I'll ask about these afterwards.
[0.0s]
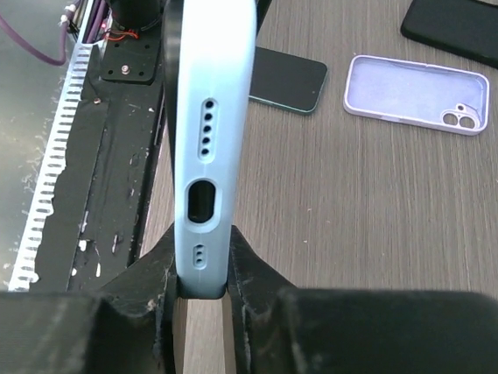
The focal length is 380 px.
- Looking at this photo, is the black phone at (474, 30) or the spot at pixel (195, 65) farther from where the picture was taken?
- the black phone at (474, 30)
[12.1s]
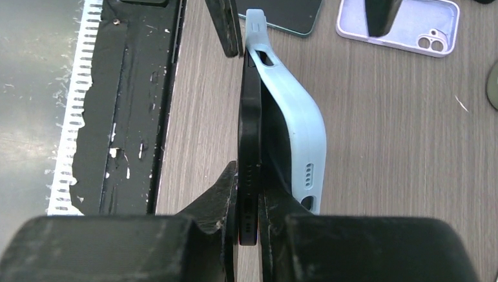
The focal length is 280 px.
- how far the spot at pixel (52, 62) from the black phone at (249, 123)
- 40.4 cm
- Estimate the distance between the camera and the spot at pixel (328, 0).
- 37.0 cm
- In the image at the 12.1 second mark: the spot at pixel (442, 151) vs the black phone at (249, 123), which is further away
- the spot at pixel (442, 151)
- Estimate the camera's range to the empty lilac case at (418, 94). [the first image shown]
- 44.9 cm
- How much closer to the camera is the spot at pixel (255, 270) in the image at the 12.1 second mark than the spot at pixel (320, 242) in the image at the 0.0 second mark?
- 5.9 cm
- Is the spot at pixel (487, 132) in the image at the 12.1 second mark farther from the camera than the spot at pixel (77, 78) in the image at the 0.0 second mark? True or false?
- false
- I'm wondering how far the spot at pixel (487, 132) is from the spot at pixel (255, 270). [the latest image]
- 34.0 cm
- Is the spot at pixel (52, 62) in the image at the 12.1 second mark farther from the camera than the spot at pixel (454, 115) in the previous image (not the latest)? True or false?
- false
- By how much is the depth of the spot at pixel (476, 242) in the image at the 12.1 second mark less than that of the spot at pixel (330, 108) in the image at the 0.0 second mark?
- 11.6 cm
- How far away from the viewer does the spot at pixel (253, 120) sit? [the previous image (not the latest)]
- 44.5 cm
